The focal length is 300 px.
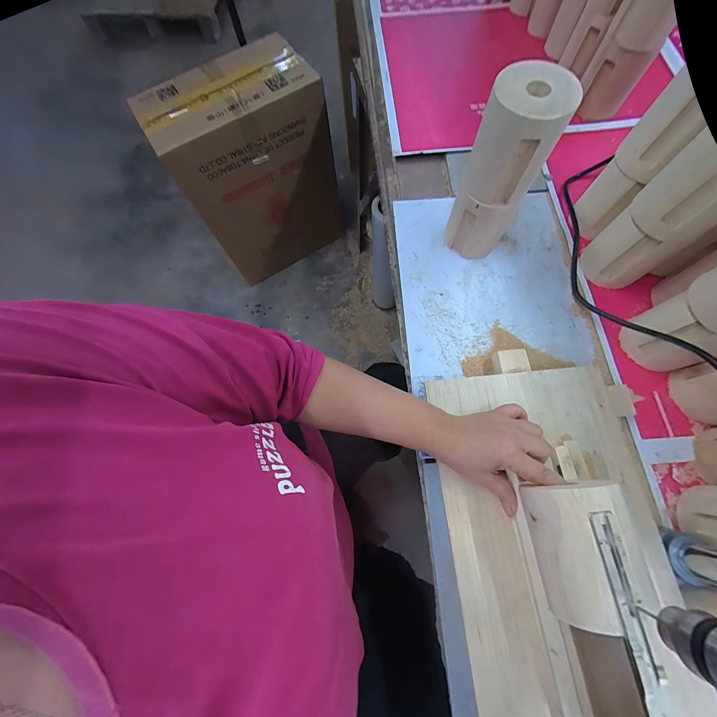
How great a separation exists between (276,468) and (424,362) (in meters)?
0.263

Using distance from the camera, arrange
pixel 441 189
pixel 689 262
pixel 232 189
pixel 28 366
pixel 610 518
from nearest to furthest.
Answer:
1. pixel 28 366
2. pixel 610 518
3. pixel 689 262
4. pixel 441 189
5. pixel 232 189

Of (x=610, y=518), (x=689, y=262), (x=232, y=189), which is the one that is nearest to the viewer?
(x=610, y=518)

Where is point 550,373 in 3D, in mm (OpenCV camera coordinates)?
(235, 18, 370)

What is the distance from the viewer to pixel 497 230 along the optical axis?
1.358 feet

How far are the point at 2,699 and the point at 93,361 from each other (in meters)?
0.116

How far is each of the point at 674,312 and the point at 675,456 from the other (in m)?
0.173

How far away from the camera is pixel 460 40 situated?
2.141 ft

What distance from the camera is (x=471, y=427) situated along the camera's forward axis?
1.025ft

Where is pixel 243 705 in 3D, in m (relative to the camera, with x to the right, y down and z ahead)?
(-0.051, 0.155, 0.135)

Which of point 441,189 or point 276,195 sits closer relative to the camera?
point 441,189

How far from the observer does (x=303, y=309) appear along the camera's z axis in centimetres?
123.1

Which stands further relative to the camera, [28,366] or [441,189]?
[441,189]

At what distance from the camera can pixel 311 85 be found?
862 mm

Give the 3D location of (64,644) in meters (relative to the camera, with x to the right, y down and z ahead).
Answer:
(-0.090, 0.087, 0.092)

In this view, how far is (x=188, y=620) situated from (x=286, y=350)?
192mm

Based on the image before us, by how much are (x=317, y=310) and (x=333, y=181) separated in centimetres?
50.0

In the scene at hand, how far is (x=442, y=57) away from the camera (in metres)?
0.635

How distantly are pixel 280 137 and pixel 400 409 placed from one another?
0.933 meters

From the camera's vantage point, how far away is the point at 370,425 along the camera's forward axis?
12.11 inches

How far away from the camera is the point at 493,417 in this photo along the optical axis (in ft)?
1.072

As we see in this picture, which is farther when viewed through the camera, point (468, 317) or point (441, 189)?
point (441, 189)

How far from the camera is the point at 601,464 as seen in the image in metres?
0.334
